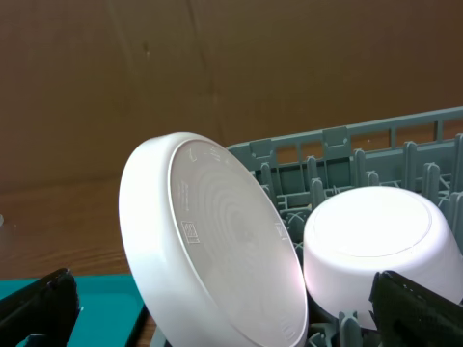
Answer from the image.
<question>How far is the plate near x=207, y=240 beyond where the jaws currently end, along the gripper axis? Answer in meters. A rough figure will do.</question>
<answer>approximately 0.07 m</answer>
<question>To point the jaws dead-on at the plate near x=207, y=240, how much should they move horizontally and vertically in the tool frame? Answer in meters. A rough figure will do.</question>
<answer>left: 0.01 m and down: 0.04 m</answer>
